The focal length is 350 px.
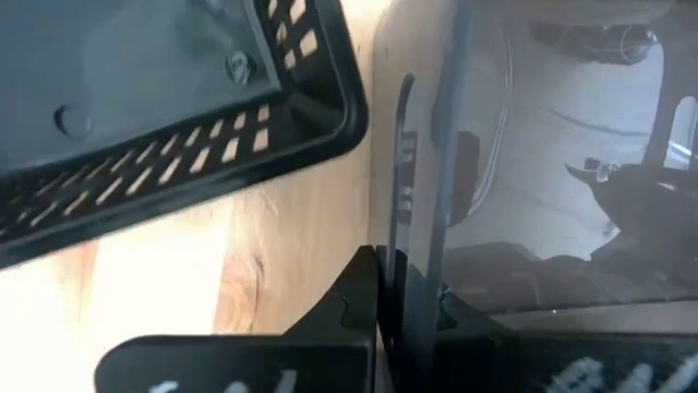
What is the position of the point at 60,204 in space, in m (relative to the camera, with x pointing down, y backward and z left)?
(0.001, -0.075, 0.062)

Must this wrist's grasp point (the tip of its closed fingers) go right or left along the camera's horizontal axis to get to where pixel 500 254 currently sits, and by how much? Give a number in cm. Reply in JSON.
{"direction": "right", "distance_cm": 5.3}

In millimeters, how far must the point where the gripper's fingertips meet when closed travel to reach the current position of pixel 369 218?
23

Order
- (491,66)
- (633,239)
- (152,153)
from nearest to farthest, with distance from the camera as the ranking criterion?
(152,153)
(491,66)
(633,239)

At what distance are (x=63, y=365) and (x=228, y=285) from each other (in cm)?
6.9

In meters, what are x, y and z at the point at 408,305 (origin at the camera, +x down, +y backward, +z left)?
(0.022, -0.072, -0.012)

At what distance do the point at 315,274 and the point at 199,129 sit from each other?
0.220 feet

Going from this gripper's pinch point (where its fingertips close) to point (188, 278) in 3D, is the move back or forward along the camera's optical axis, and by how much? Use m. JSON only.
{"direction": "forward", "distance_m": 0.020}

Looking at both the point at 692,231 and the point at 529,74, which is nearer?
the point at 529,74

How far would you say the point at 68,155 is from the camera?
10.9 cm

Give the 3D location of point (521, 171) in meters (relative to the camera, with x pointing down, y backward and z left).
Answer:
(-0.010, -0.136, -0.068)

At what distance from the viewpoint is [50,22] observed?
9.9 cm

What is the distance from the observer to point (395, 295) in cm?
8.0

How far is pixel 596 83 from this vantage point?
5.09 inches

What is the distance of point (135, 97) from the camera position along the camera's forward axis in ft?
0.354

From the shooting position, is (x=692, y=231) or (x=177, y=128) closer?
(x=177, y=128)

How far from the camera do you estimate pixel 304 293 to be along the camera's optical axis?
0.451 feet

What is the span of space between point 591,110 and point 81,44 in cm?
17.3

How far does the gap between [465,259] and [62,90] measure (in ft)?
0.491

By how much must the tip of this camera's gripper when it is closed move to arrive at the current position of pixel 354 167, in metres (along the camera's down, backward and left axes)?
(-0.029, -0.017, 0.008)

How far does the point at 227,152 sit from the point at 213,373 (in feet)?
0.163

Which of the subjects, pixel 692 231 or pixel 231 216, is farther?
pixel 692 231

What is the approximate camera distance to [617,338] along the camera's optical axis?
0.114 ft

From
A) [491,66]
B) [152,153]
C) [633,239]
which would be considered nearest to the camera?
[152,153]

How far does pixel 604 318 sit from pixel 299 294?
0.457 feet

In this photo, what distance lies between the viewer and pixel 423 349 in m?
0.063

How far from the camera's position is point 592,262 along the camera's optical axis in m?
0.152
